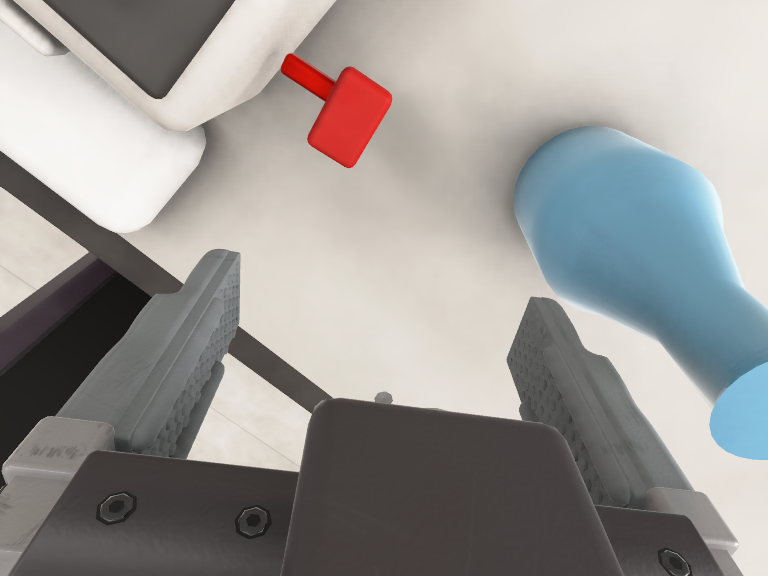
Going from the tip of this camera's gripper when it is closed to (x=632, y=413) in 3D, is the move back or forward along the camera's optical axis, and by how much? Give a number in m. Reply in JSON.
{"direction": "back", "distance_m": 0.047}

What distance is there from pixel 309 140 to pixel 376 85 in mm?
32

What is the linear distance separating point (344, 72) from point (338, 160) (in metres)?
0.03

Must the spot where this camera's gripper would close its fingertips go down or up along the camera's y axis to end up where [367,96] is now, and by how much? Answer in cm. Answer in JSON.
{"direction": "up", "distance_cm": 7.6}

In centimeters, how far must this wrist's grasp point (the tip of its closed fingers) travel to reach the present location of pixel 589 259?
8.0

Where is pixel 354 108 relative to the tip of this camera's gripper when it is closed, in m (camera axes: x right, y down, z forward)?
(-0.010, -0.073, 0.011)

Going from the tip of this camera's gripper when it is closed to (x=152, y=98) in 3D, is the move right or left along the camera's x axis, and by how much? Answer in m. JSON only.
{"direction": "left", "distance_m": 0.072}

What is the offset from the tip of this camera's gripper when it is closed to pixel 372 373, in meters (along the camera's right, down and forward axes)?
(-0.007, 0.052, 0.162)

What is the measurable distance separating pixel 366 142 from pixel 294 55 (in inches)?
1.56

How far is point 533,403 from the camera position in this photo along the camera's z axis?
13.9 centimetres

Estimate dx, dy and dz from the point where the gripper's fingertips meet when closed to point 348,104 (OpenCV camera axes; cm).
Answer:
(-1.2, -7.4, 1.1)

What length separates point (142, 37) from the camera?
13.4 cm

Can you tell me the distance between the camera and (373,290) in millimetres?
287

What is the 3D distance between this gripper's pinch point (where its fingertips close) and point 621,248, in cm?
8.6

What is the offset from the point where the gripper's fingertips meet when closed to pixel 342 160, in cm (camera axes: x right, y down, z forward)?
(-1.5, -5.6, 2.1)

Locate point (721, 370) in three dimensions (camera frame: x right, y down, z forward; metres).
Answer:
(0.085, 0.021, 0.117)

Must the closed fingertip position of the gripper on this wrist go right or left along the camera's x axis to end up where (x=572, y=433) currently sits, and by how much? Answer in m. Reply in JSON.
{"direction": "right", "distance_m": 0.047}

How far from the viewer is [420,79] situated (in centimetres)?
22.6

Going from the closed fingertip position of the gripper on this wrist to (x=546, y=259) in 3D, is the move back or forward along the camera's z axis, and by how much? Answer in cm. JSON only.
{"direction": "forward", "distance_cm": 3.8}

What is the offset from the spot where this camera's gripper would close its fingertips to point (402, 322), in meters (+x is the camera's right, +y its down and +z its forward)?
(0.012, 0.015, 0.139)
